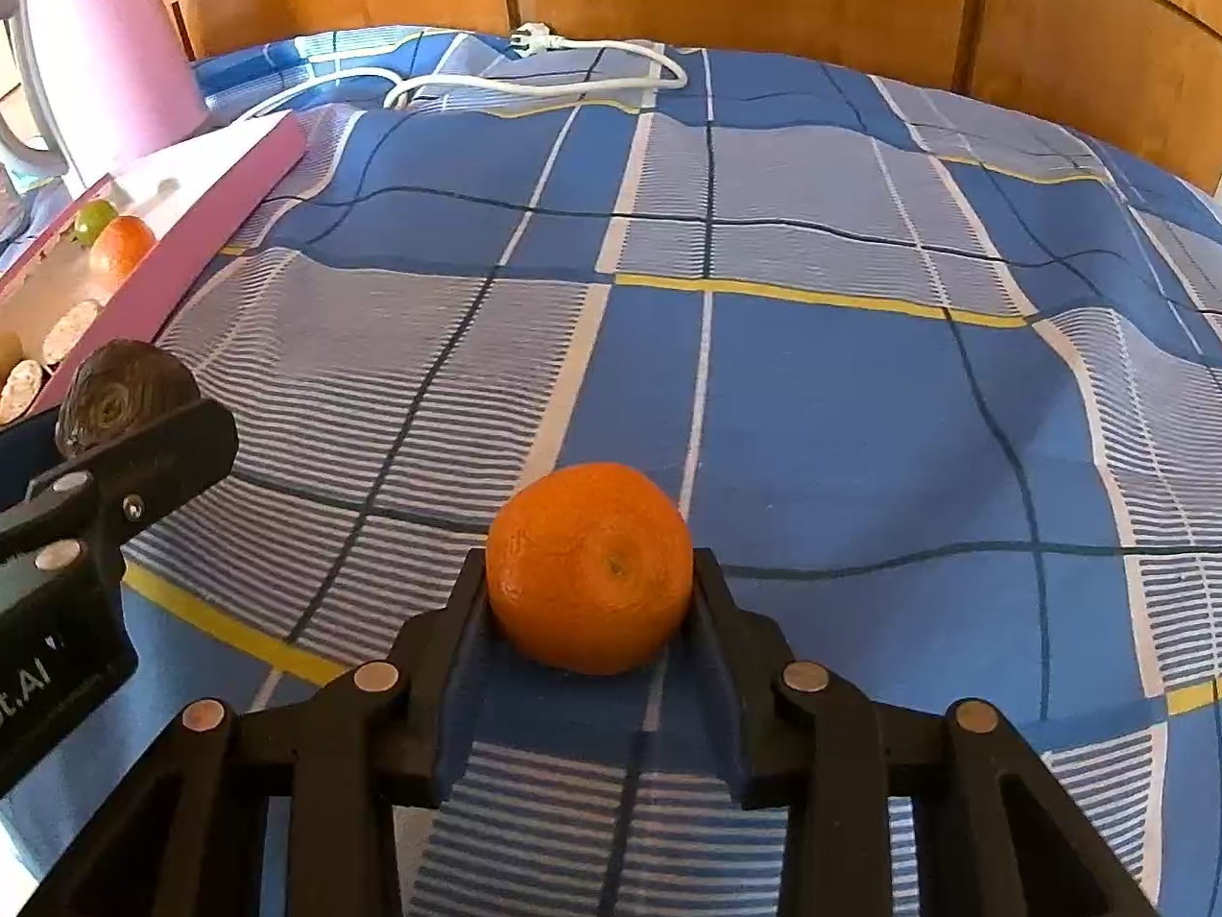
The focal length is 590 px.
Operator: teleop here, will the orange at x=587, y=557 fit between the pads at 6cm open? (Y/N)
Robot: Y.
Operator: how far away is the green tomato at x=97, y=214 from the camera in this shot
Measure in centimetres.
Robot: About 25.7cm.
